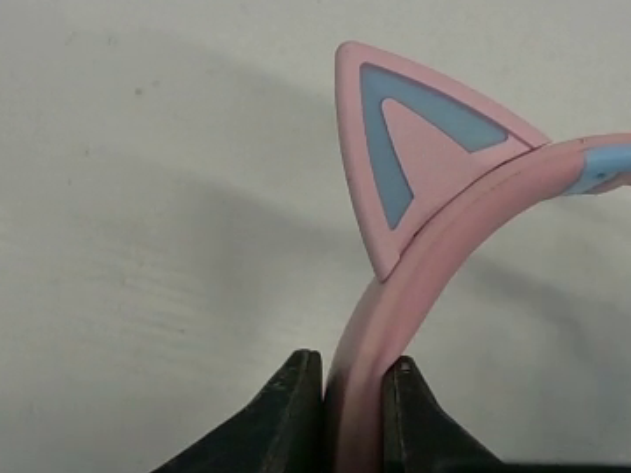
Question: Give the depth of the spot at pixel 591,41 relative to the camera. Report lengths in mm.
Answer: roughly 296 mm

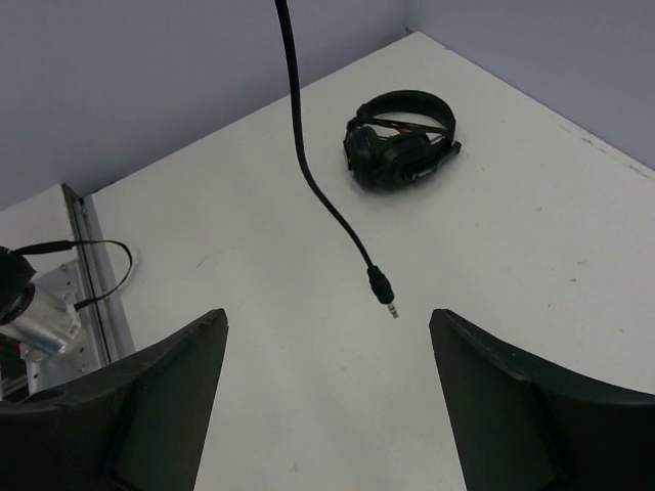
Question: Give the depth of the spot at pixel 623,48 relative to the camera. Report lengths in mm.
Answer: roughly 489 mm

